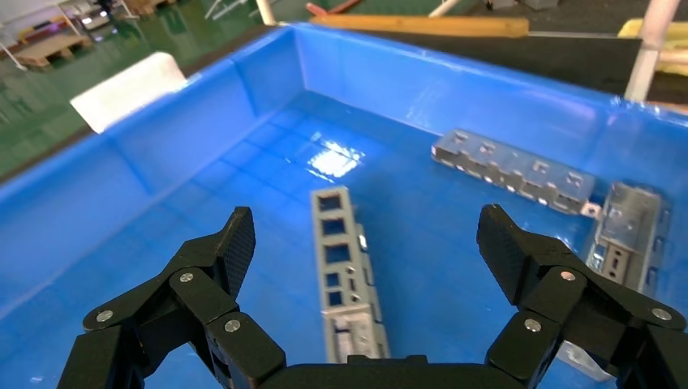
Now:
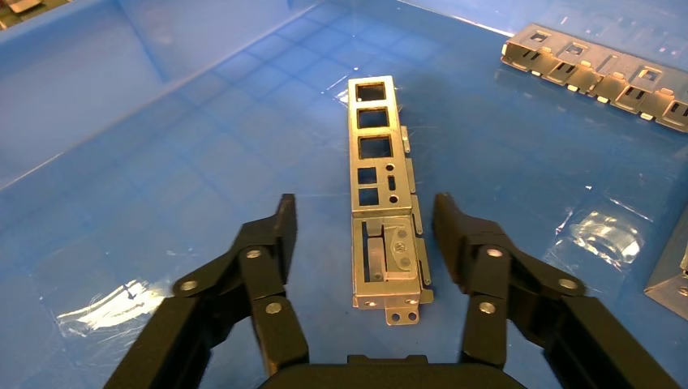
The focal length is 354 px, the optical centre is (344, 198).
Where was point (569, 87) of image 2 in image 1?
[486, 179]
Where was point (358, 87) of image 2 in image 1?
[319, 198]
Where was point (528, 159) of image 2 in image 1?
[459, 244]
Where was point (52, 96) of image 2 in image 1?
[55, 224]
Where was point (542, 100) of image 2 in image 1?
[466, 191]
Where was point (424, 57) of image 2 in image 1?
[372, 157]
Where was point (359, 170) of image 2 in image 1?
[326, 275]
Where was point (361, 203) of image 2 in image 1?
[329, 304]
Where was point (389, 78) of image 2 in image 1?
[344, 188]
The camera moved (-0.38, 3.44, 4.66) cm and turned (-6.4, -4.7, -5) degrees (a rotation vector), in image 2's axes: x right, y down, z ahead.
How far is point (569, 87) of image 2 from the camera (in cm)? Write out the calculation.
Same point in image 1: (486, 179)
Lens distortion: small
Corrected for the turn = (486, 179) rotated by (6.4, 4.7, 5) degrees = (526, 152)
Shift in y = 152 - 87 = 65 px
Pixels from centre = 152 - 198 = -46 px
Depth = (focal length × move down - pixels from centre × move ahead) / shift = (354 × 3.44 - (-46) × 4.66) / 65 = (1217.76 - (-214.36)) / 65 = 1432.12 / 65 = 22.0 cm
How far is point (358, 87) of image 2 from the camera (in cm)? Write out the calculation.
Same point in image 1: (319, 198)
Lens distortion: small
Corrected for the turn = (319, 198) rotated by (6.4, 4.7, 5) degrees = (350, 157)
Shift in y = 157 - 87 = 70 px
Pixels from centre = 157 - 198 = -41 px
Depth = (focal length × move down - pixels from centre × move ahead) / shift = (354 × 3.44 - (-41) × 4.66) / 70 = (1217.76 - (-191.06)) / 70 = 1408.82 / 70 = 20.1 cm
